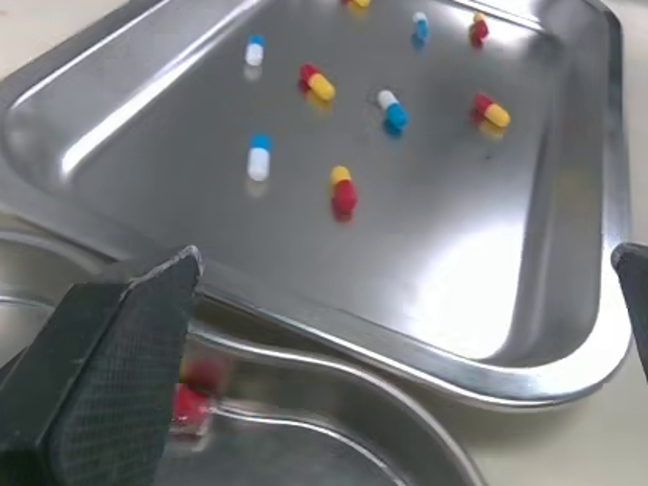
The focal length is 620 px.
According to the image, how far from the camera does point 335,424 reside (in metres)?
0.15

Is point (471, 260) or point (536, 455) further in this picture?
point (471, 260)

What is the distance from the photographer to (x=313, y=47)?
29.1 centimetres

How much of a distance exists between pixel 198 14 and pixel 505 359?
0.20 m

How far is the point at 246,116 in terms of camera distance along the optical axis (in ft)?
0.80

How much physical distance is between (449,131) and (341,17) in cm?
10.1

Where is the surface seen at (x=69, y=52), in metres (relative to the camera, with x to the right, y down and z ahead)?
(-0.089, -0.067, 0.215)

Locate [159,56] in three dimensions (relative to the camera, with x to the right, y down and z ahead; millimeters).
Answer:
(-67, -76, 251)

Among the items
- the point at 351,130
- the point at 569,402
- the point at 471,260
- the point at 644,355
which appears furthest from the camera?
the point at 351,130

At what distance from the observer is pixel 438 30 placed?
33.0cm

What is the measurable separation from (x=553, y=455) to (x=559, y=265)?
0.07 meters

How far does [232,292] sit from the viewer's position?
6.10 inches

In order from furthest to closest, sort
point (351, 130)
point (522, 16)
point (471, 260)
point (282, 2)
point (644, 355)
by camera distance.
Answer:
point (522, 16)
point (282, 2)
point (351, 130)
point (471, 260)
point (644, 355)

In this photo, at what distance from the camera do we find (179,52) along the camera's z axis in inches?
10.31

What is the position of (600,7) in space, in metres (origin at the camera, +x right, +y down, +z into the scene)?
(0.161, -0.137, 0.340)

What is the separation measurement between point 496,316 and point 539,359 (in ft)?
0.09

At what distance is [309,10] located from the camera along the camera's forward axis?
0.32 metres

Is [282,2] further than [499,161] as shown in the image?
Yes

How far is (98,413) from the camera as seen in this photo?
2.61 inches

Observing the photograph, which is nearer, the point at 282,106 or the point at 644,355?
the point at 644,355

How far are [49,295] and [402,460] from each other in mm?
99

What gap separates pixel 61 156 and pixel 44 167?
0.01 m

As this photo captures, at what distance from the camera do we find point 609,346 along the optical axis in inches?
6.22
